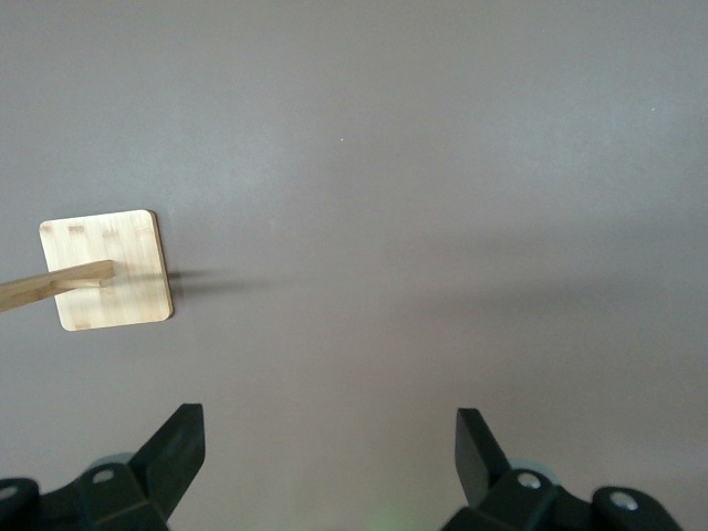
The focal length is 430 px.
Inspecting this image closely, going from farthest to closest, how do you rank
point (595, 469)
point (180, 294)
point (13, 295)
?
1. point (595, 469)
2. point (180, 294)
3. point (13, 295)

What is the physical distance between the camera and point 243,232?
610 millimetres

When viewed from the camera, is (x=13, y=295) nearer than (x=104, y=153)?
Yes

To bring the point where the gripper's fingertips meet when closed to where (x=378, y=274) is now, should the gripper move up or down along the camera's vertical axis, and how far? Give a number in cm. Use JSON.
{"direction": "up", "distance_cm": 5.6}

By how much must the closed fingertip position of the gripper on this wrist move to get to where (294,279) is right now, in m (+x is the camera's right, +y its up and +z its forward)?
(-0.080, 0.049, 0.458)

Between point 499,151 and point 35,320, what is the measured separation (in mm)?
715

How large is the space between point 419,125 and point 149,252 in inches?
16.44

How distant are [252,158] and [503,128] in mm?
351

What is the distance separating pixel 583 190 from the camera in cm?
60.7

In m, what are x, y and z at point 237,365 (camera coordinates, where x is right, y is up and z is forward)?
(-0.180, -0.143, 0.643)

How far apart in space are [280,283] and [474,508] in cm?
55.0

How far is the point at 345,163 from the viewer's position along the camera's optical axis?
23.47 inches

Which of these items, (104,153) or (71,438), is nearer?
(104,153)

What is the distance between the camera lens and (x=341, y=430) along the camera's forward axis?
66.3 centimetres

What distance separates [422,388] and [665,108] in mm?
526

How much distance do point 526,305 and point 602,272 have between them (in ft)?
0.398

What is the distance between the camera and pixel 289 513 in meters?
0.685

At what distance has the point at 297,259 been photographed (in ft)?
2.026

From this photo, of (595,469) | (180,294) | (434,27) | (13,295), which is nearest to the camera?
(13,295)

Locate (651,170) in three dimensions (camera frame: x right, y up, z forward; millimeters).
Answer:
(417, 141, 604)

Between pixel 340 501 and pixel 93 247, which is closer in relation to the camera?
pixel 93 247

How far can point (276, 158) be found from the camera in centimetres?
59.4

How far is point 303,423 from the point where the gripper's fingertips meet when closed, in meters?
0.530

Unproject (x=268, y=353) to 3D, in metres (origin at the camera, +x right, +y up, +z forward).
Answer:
(-0.133, -0.124, 0.640)

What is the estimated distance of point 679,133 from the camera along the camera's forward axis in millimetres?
596

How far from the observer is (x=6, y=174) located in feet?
1.944

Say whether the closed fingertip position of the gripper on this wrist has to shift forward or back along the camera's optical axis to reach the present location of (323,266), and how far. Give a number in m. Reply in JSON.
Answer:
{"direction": "forward", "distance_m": 0.455}
